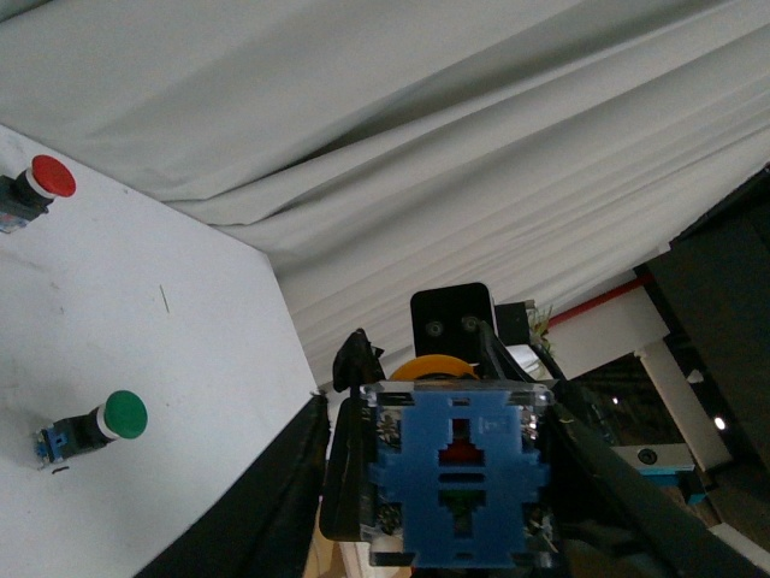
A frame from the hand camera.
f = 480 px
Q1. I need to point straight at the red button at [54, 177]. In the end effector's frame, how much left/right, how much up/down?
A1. left by 0.283 m; down by 0.043 m

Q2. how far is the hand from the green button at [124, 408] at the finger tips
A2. 0.332 m

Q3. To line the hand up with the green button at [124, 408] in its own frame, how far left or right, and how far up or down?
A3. left by 0.204 m; down by 0.182 m

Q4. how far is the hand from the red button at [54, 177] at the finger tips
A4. 0.423 m

